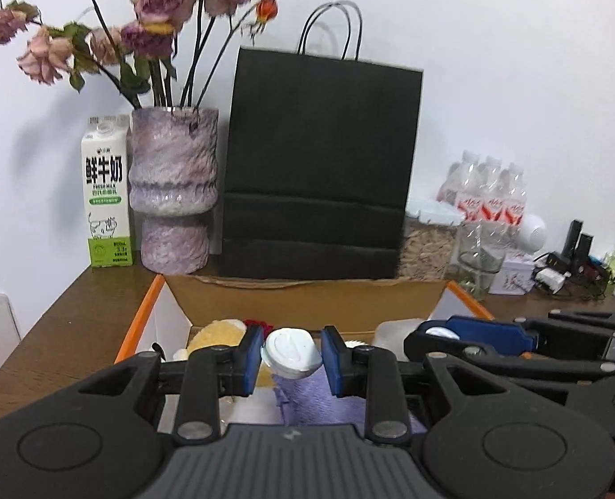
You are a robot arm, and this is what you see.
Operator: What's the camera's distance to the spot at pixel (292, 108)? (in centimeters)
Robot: 41.2cm
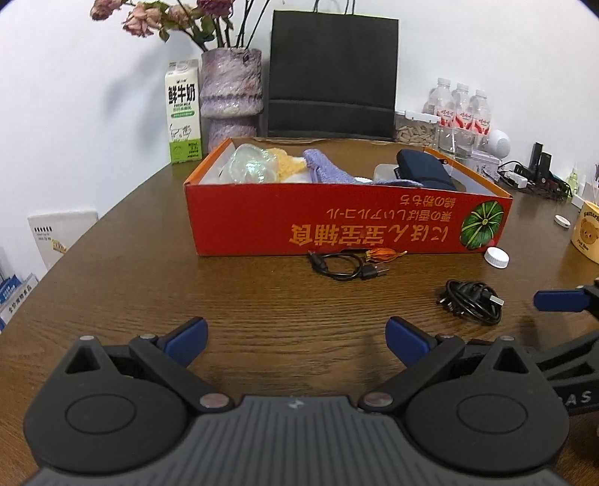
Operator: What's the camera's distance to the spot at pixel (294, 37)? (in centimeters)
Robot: 43.4cm
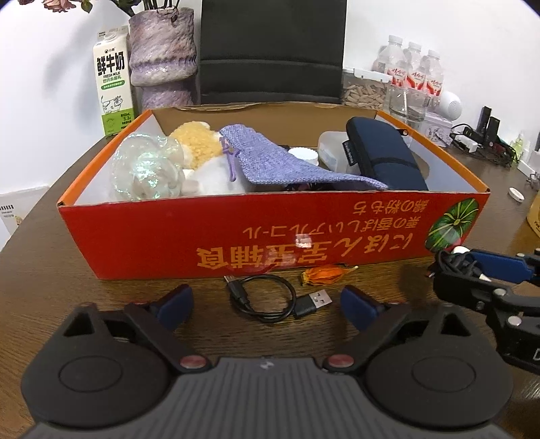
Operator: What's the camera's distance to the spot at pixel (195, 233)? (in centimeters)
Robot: 14.1cm
